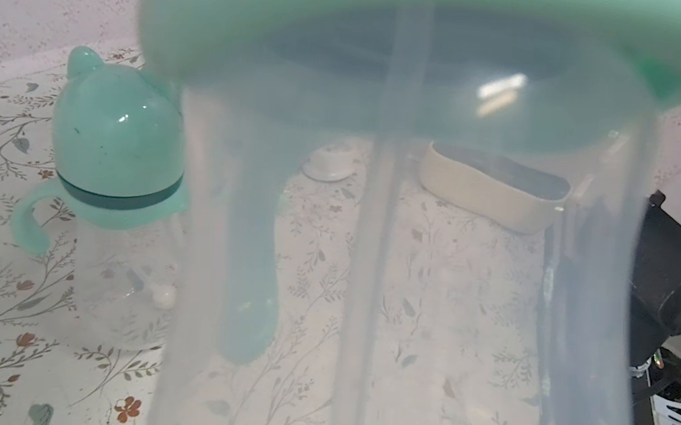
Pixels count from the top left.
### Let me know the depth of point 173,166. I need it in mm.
Around 262mm.

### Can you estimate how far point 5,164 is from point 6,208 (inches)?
Around 3in.

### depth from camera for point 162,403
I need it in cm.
Around 26cm.

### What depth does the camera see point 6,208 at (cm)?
Around 44cm.

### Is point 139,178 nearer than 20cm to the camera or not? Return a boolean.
False

